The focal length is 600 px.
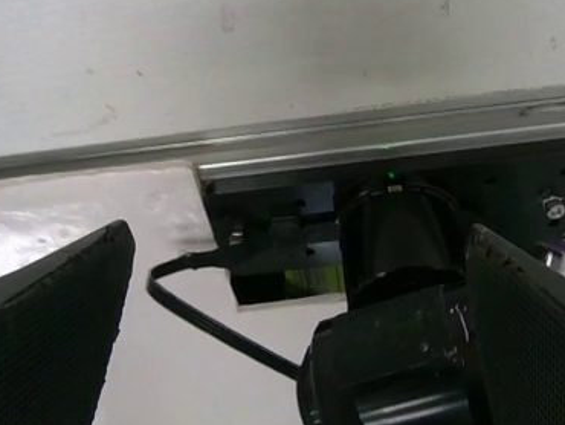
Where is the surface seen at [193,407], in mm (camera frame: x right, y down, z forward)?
(-71, 156, 497)

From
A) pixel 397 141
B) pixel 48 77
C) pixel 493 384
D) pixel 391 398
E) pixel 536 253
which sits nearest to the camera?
pixel 493 384

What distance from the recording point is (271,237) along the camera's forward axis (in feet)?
1.122

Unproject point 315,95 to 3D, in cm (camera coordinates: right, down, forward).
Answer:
(1.6, -5.5, 27.9)

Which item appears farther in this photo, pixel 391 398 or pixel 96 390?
pixel 391 398

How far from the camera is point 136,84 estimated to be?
0.274 meters

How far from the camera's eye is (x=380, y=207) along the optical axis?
293 mm

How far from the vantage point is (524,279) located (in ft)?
0.346

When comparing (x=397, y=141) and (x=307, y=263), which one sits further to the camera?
(x=307, y=263)

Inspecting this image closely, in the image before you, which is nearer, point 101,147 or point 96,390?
point 96,390

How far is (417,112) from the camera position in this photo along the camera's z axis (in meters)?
0.289

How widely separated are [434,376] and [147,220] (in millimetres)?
183

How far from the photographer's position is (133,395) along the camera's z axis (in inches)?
18.88

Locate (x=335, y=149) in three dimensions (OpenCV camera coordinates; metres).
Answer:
(0.027, -0.033, 0.304)

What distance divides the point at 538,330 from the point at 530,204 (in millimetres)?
245

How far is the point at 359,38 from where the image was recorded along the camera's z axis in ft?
0.843

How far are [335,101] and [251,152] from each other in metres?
0.053

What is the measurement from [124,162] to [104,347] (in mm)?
186

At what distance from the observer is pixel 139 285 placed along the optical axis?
14.84 inches

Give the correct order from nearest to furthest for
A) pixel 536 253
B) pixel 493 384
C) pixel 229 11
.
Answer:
pixel 493 384
pixel 229 11
pixel 536 253

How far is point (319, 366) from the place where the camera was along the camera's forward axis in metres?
0.230

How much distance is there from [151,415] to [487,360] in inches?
16.75

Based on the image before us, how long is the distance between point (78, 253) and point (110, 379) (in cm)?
36.7
